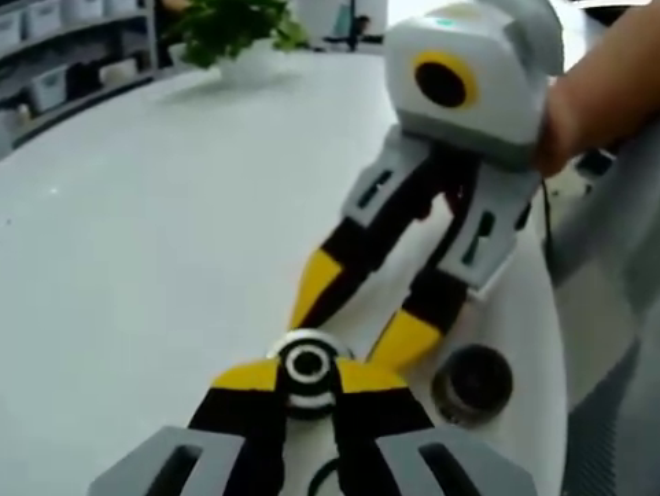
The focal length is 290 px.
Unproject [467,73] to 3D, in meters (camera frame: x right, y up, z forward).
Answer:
(0.053, 0.062, 0.085)

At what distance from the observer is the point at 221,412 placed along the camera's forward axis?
0.069 m

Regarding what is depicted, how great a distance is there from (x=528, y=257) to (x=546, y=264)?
21mm

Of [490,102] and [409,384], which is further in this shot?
[409,384]

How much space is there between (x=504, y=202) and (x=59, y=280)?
1.009 feet

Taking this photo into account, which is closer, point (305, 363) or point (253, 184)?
point (305, 363)

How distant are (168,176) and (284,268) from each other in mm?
200

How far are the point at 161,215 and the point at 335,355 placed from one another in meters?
0.203

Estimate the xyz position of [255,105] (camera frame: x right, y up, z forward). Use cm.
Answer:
(-13.9, 27.4, 50.1)

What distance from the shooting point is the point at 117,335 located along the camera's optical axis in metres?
0.142

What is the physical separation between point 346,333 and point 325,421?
0.053 m

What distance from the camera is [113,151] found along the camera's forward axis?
0.351m

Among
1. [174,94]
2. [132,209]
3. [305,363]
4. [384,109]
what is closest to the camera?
[305,363]

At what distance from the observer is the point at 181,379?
0.131 meters

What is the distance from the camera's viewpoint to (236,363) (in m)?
0.143

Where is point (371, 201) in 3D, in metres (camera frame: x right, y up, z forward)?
(0.022, 0.024, 0.149)

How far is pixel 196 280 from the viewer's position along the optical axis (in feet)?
0.601

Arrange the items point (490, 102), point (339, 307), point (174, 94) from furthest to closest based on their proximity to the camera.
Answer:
point (174, 94) → point (339, 307) → point (490, 102)

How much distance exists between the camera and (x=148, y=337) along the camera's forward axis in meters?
0.146

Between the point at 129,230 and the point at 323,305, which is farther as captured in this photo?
the point at 129,230

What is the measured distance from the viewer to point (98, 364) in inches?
4.91

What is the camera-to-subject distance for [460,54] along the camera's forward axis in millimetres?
81

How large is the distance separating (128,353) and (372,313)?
0.494 feet
